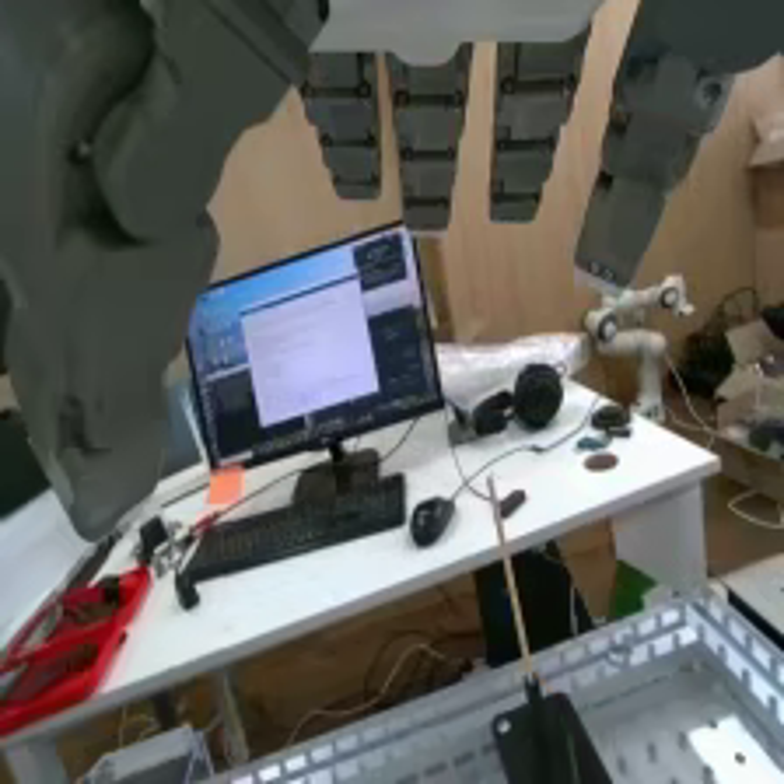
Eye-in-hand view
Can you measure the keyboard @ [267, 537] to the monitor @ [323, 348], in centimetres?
Somewhere around 32.7cm.
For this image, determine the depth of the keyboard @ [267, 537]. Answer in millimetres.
It's roughly 952mm from the lens.
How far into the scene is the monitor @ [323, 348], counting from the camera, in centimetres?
Depth: 106.8cm.
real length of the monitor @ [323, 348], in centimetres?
Best guess, 53.8cm.
